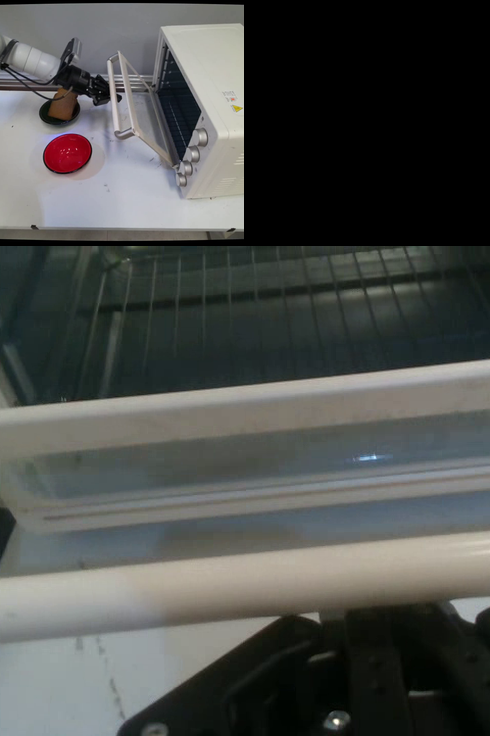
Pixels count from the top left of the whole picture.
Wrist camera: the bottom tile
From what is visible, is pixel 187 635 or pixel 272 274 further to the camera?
pixel 272 274

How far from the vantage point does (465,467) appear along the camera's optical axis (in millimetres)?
376

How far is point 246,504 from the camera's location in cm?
38.3

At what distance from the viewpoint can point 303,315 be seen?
54.2cm

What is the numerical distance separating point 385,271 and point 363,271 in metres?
0.020

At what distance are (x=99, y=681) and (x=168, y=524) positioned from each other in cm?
12.0

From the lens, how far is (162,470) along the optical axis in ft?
1.236

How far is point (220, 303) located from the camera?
558mm

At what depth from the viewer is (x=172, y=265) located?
57.7 centimetres

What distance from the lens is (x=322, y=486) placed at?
379mm

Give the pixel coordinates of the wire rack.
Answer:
(293, 308)

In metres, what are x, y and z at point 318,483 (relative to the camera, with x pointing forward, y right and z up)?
(0.380, 0.045, 0.005)

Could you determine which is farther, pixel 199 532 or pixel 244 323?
pixel 244 323

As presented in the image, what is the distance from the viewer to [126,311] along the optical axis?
1.836 ft

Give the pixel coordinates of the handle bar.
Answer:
[243, 587]

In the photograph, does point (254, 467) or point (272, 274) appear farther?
point (272, 274)

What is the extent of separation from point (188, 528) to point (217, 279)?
26.6 cm

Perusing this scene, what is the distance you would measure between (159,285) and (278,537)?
275mm

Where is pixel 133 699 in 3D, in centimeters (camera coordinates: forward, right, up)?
(36.1, -6.4, -12.1)
